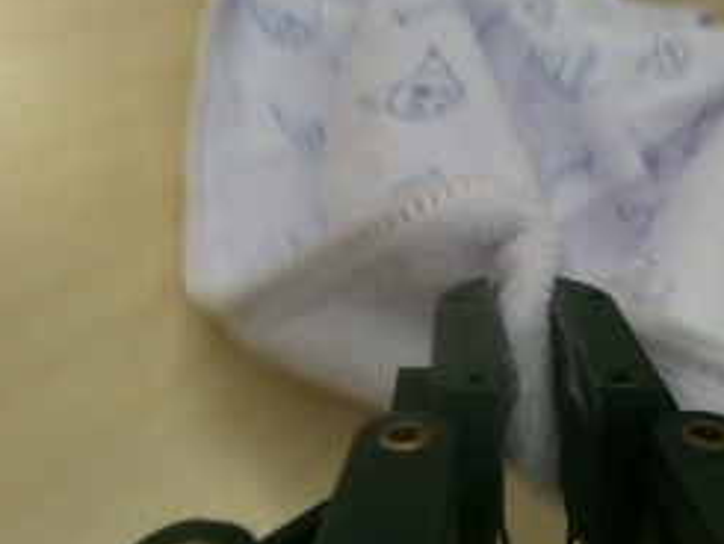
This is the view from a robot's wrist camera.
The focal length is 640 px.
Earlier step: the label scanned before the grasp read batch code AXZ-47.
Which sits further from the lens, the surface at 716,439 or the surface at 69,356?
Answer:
The surface at 69,356
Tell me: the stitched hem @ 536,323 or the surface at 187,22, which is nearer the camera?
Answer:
The stitched hem @ 536,323
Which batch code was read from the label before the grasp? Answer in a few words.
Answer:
Batch code AXZ-47
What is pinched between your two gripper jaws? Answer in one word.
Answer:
Cloth
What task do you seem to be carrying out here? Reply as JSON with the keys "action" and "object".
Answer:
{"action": "gripping", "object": "white patterned cloth"}
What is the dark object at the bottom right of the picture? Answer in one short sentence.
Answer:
It is your gripper, with two dark jaws.
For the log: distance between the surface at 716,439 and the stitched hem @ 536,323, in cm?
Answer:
About 3.7cm
